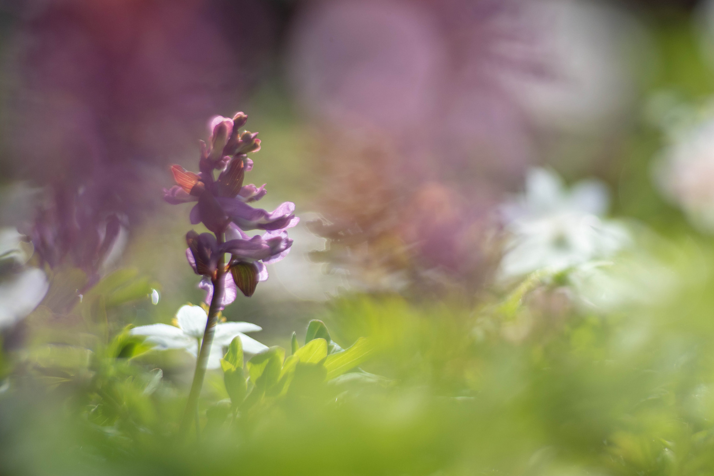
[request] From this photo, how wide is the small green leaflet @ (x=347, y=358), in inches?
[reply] Around 0.2 inches, I'd say.
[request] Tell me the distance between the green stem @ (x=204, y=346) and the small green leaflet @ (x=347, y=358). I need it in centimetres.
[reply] Best guess: 3.4 centimetres.
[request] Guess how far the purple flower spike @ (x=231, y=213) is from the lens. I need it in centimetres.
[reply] Somewhere near 17.3 centimetres.
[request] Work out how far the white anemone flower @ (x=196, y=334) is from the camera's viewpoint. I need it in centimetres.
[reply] 19.3 centimetres, roughly.
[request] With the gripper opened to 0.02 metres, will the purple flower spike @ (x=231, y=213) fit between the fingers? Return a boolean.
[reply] false
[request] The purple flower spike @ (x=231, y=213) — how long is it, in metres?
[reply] Best guess, 0.046 metres.
